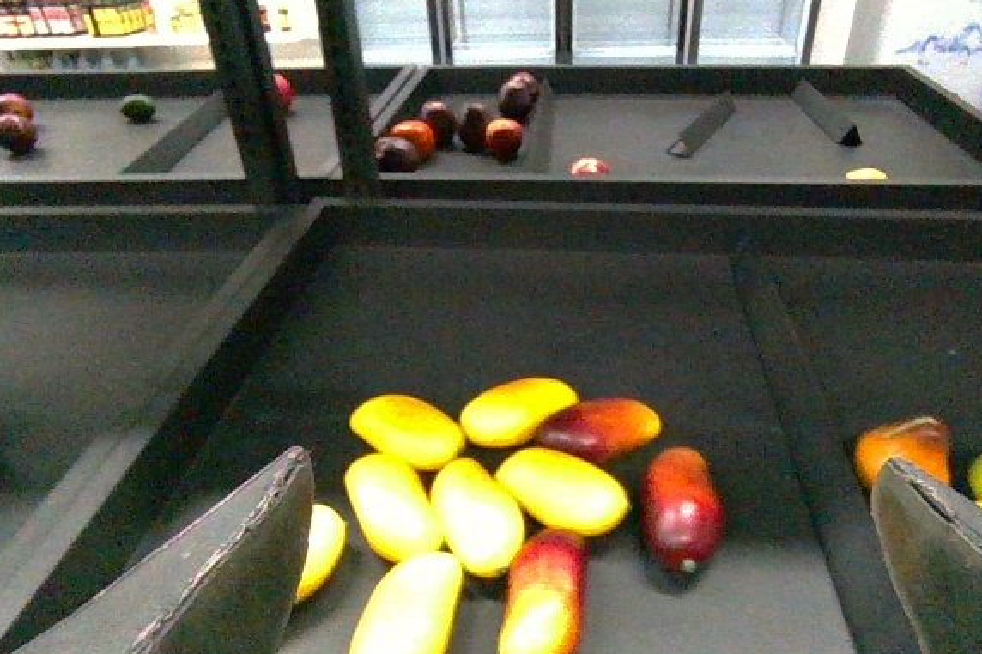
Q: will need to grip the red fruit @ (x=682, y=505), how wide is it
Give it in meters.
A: I'd put it at 0.065m.
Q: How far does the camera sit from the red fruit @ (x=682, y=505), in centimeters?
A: It's 54.8cm away.
